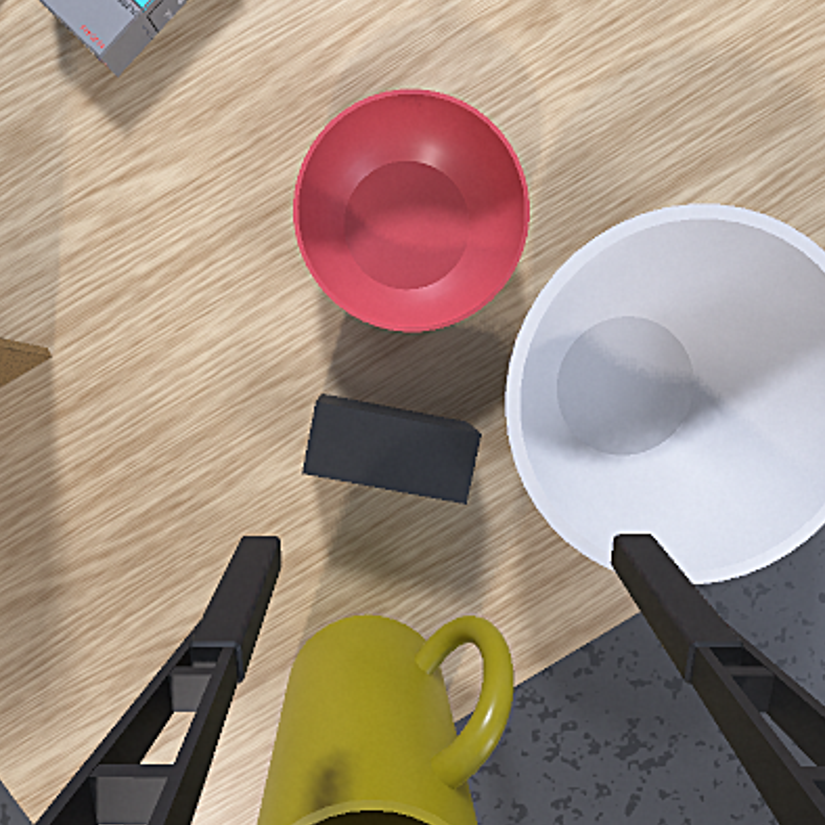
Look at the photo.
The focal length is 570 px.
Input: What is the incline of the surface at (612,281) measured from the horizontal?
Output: Around 56°
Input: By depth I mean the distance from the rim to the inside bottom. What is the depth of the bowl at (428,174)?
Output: Around 0.025 m
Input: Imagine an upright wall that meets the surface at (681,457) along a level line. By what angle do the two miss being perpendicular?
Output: Around 51°
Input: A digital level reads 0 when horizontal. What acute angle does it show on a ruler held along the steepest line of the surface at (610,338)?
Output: Around 0°
